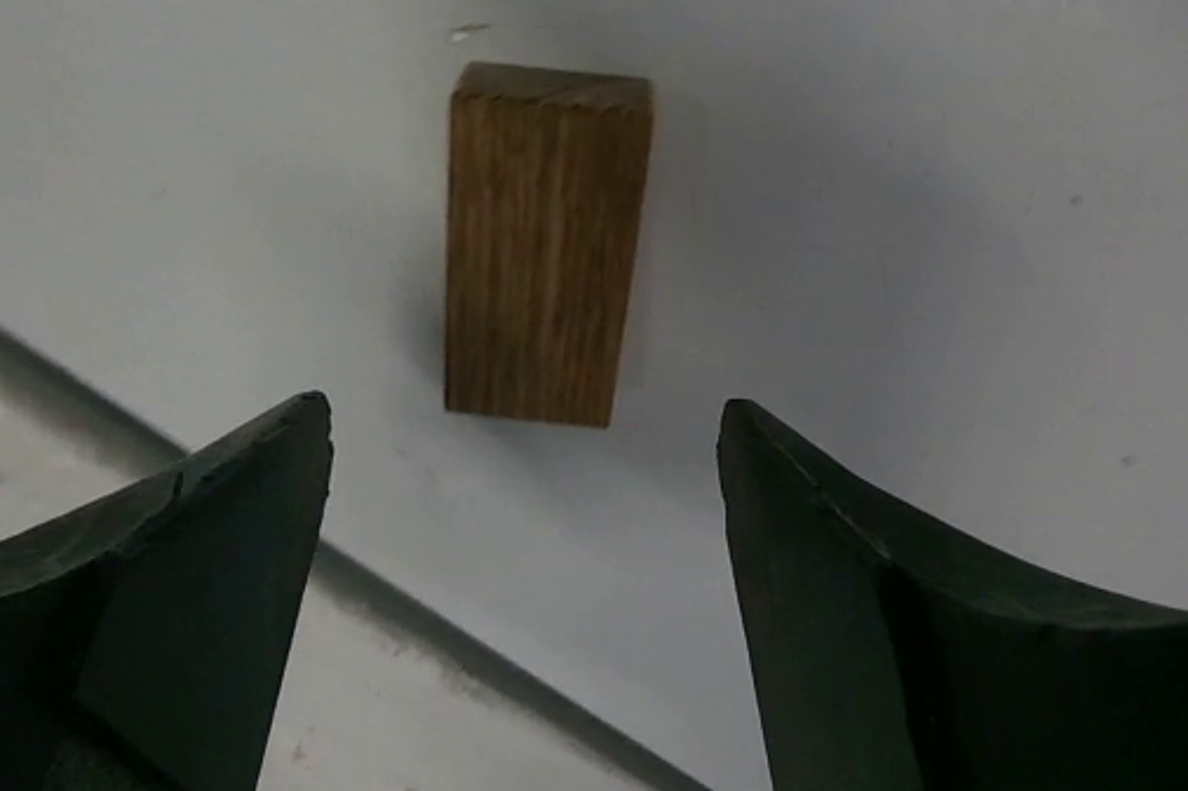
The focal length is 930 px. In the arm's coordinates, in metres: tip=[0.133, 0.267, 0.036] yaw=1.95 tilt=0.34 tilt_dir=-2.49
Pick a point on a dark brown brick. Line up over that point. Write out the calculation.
Dark brown brick: pixel (550, 245)
Where the gripper would land: (529, 380)
Error right in the image ≈ 0.004 m
Error up in the image ≈ 0.026 m
Image right, in the arm's axes = (cos(yaw), sin(yaw)) = (cos(1.95), sin(1.95)) = (-0.370, 0.929)
Image up, in the arm's axes = (-sin(yaw), cos(yaw)) = (-0.929, -0.370)
Move = error right · image right + error up · image up = 0.004 · (-0.370, 0.929) + 0.026 · (-0.929, -0.370) = (-0.026, -0.006) m
Target = tip + move = (0.133, 0.267) + (-0.026, -0.006) = (0.107, 0.261) m
Length of the move = √((-0.026)² + (-0.006)²) = 0.027 m
Lined up before moving (within 0.02 m)? 0.027 ≥ 0.02, so no
